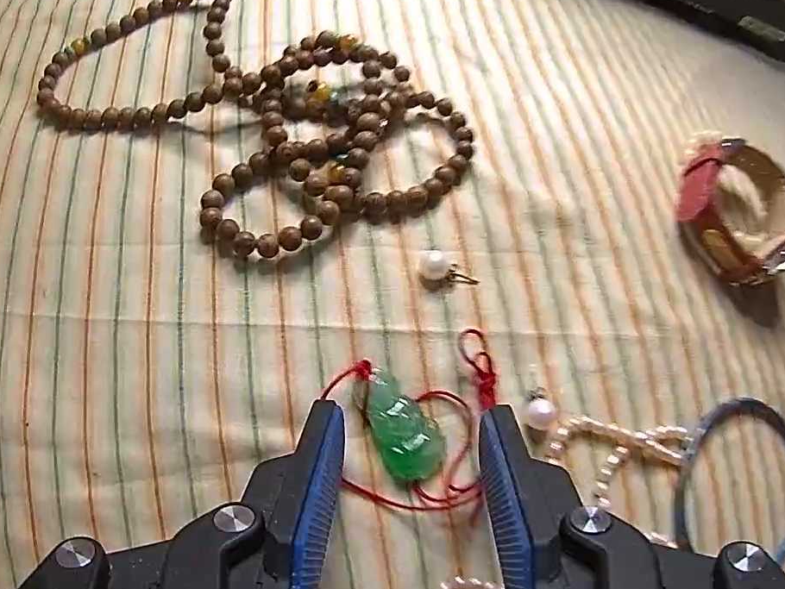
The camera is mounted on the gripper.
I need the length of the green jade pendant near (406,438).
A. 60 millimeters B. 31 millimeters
B. 31 millimeters
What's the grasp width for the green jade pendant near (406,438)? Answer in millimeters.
15 millimeters.
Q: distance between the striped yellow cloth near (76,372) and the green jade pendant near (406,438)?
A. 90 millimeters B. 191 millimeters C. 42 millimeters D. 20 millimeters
A. 90 millimeters
